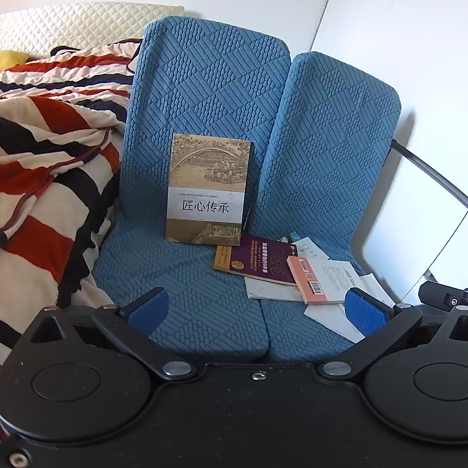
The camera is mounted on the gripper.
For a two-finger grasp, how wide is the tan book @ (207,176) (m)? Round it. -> 0.19m
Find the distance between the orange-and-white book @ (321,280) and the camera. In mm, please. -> 693mm
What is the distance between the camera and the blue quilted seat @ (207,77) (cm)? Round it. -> 57cm
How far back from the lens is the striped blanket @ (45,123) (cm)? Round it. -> 46cm
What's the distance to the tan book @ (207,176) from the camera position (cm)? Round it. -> 66cm
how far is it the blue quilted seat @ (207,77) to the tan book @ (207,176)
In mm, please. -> 247mm
